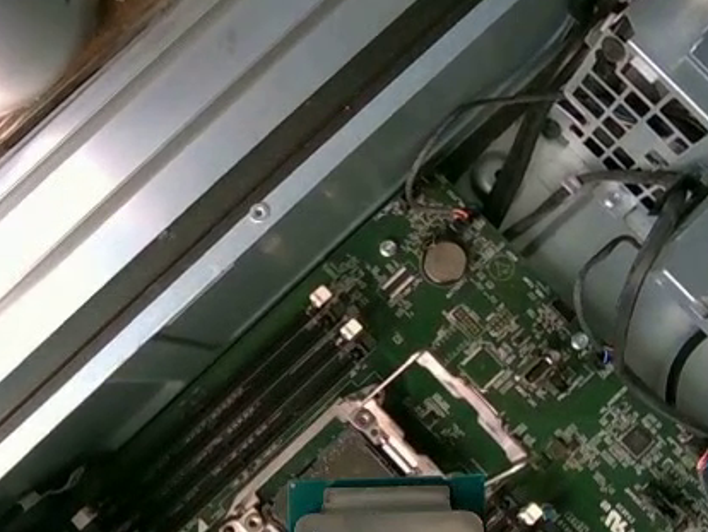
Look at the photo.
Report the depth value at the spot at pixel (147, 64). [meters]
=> ~0.351 meters
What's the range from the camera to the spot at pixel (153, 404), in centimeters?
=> ~31.4 centimeters
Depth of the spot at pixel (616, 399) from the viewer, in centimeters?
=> ~31.5 centimeters
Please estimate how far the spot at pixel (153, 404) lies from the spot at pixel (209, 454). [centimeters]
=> ~3.5 centimeters
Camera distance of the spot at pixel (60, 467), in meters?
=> ~0.283 meters
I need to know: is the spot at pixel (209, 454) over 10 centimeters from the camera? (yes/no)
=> yes
